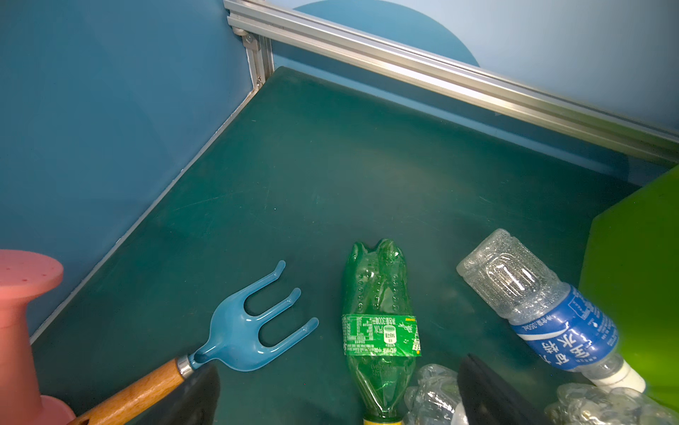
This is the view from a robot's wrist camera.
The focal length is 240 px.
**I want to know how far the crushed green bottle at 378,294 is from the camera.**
21.5cm

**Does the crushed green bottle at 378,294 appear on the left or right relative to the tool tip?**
right

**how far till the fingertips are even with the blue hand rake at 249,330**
10.1cm

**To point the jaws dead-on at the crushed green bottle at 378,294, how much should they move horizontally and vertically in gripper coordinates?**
right by 4.1cm, down by 5.5cm

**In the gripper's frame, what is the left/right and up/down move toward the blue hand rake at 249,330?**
left by 7.8cm, down by 8.9cm

